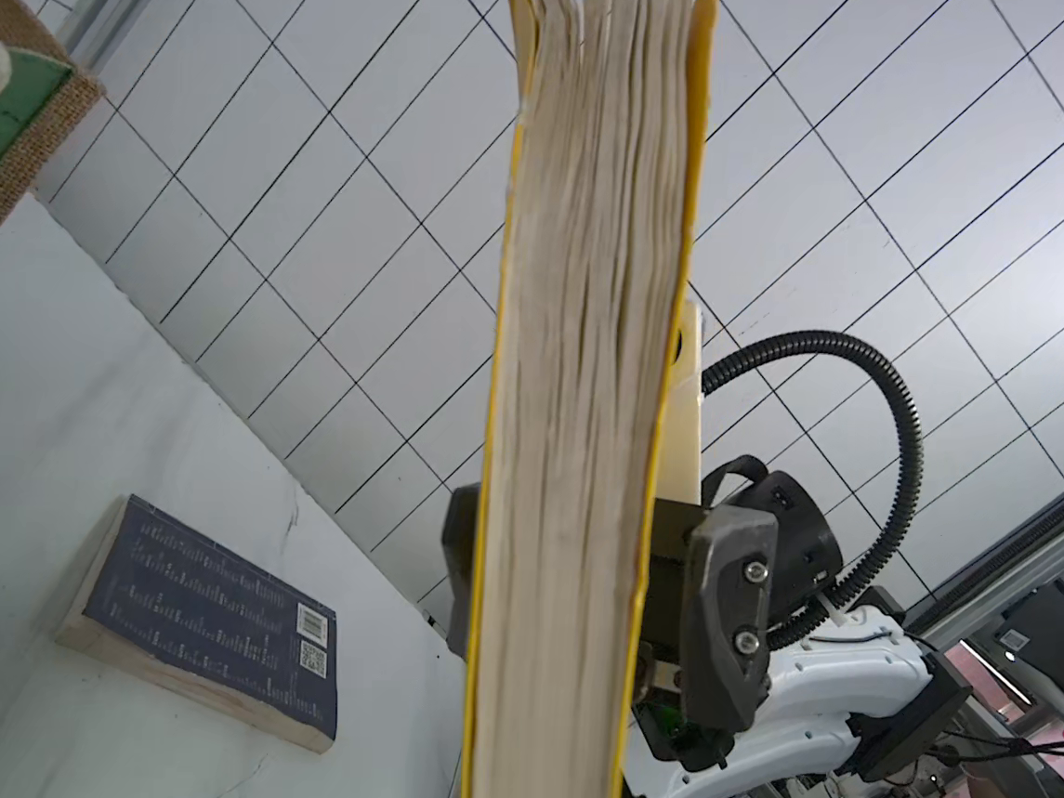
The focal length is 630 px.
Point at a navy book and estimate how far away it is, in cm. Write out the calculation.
Position in the image: (177, 609)
Opposite edges: (92, 567), (334, 678)
Span in pixels = sqrt((334 - 92)^2 + (678 - 567)^2) = 266 px
Physical span: about 18.4 cm
Depth = focal length * physical span / span in pixels = 630 * 18.4 / 266 = 43.6 cm
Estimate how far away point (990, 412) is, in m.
0.646
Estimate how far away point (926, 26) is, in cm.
57.6
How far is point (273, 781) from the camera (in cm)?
40.5
